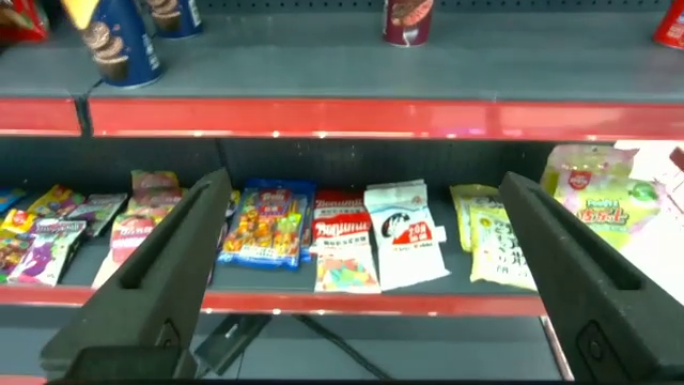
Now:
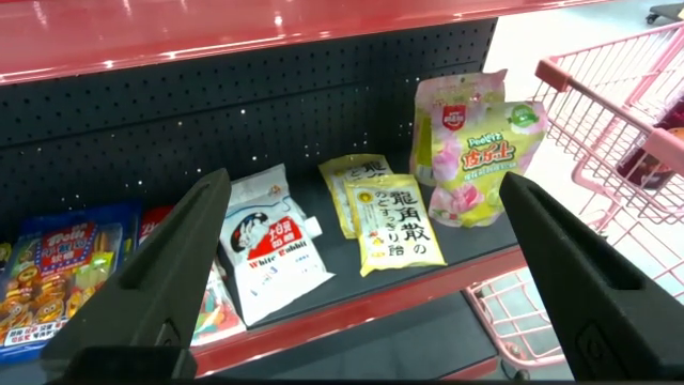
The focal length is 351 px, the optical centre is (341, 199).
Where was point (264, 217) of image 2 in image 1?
[407, 217]
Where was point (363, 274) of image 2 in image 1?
[472, 279]
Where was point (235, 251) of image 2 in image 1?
[383, 236]
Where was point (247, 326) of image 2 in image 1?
[382, 290]
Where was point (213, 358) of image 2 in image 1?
[356, 305]
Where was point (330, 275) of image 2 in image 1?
[447, 273]
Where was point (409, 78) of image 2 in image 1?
hidden
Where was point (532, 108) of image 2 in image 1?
[654, 187]
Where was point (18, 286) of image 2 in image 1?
[247, 219]
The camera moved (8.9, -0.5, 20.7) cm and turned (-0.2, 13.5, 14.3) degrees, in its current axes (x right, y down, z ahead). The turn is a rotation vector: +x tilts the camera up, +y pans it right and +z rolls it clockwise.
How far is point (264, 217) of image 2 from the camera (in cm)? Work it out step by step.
Same point in image 1: (407, 217)
Lens distortion: small
With the camera's turn undone = (407, 217) rotated by (0.2, -13.5, -14.3) degrees = (327, 209)
Disparity in x = 327 - 264 = 63 px
Pixels from centre = 327 - 341 = -14 px
Depth = (focal length × move right - pixels from centre × move ahead) / disparity = (351 × 8.9 - (-14) × 20.7) / 63 = (3123.9 - (-289.8)) / 63 = 3413.7 / 63 = 54.2 cm
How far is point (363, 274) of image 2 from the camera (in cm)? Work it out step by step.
Same point in image 1: (472, 279)
Lens distortion: small
With the camera's turn undone = (472, 279) rotated by (0.2, -13.5, -14.3) degrees = (399, 250)
Disparity in x = 399 - 363 = 36 px
Pixels from centre = 399 - 341 = 58 px
Depth = (focal length × move right - pixels from centre × move ahead) / disparity = (351 × 8.9 - 58 × 20.7) / 36 = (3123.9 - 1200.6) / 36 = 1923.3 / 36 = 53.4 cm
